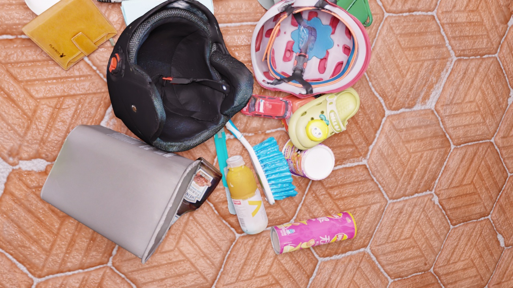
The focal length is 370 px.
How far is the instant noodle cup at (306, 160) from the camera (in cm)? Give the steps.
Edge pixels: (284, 158), (334, 158)
True size: about 11.9 cm
Apparent size = 334 - 284 = 50 px
Depth = focal length * true size / apparent size = 370 * 11.9 / 50 = 88.1 cm
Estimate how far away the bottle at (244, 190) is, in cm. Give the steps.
Edge pixels: (233, 156), (257, 233)
True size: about 18.9 cm
Apparent size = sqrt((257 - 233)^2 + (233 - 156)^2) = 81 px
Depth = focal length * true size / apparent size = 370 * 18.9 / 81 = 86.3 cm
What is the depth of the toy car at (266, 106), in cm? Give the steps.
Edge pixels: (242, 108), (292, 113)
True size: about 11.0 cm
Apparent size = sqrt((292 - 242)^2 + (113 - 108)^2) = 50 px
Depth = focal length * true size / apparent size = 370 * 11.0 / 50 = 81.4 cm
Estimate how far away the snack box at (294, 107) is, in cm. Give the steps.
Edge pixels: (314, 96), (285, 130)
True size: about 10.4 cm
Apparent size = sqrt((314 - 285)^2 + (130 - 96)^2) = 45 px
Depth = focal length * true size / apparent size = 370 * 10.4 / 45 = 85.5 cm
